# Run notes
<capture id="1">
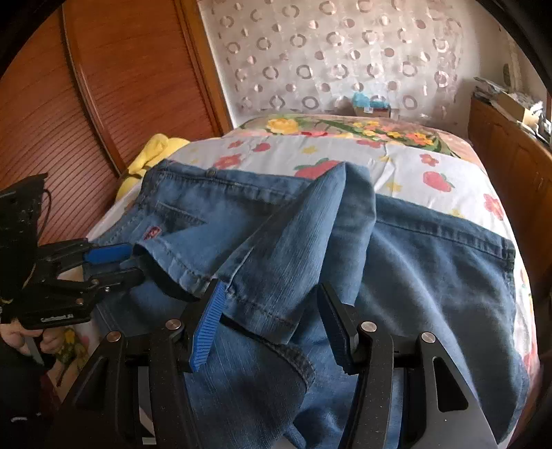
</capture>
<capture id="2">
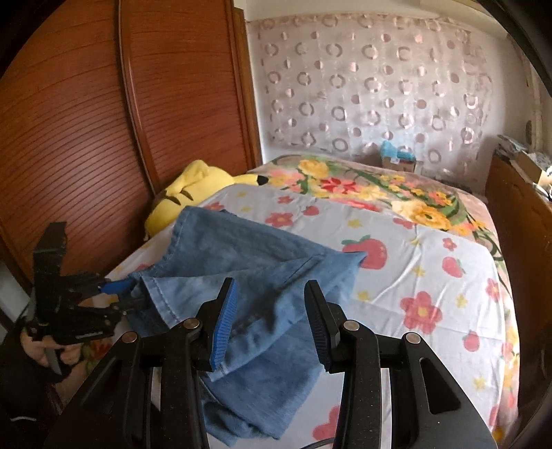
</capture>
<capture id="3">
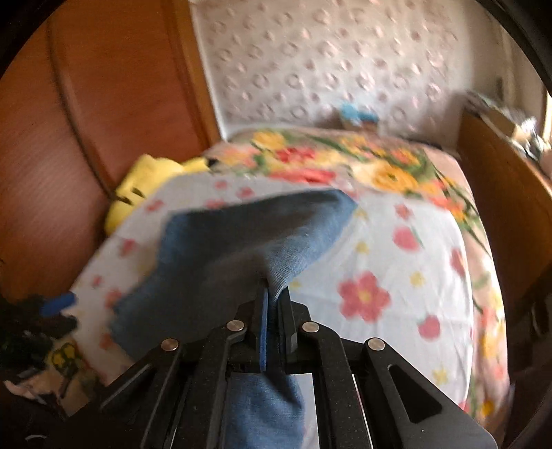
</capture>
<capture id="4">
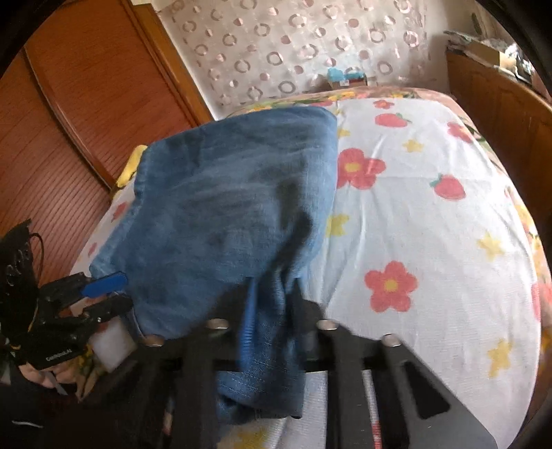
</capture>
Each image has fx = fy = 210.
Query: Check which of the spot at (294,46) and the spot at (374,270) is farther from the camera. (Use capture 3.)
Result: The spot at (294,46).
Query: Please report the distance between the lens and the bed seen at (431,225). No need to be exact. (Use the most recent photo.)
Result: 5in.
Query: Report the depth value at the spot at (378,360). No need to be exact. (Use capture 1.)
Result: 2in.
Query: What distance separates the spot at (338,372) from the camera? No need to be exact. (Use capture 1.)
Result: 4in.
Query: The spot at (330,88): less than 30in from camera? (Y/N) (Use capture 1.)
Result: N.
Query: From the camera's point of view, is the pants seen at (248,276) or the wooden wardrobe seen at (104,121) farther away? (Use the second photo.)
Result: The wooden wardrobe.
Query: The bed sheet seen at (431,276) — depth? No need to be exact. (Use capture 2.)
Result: 10in.
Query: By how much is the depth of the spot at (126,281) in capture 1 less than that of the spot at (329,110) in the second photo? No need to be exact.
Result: 62in.
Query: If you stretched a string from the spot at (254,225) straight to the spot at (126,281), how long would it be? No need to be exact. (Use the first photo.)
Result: 5in.
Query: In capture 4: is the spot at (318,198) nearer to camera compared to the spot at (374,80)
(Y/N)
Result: Y.
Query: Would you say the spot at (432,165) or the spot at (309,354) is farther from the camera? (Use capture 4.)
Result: The spot at (432,165).
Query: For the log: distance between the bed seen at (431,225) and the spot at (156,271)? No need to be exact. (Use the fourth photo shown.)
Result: 9in.
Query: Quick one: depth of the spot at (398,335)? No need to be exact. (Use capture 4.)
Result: 4in.
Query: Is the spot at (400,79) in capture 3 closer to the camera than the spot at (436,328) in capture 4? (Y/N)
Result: N.
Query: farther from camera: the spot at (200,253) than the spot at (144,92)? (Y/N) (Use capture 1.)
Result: N.
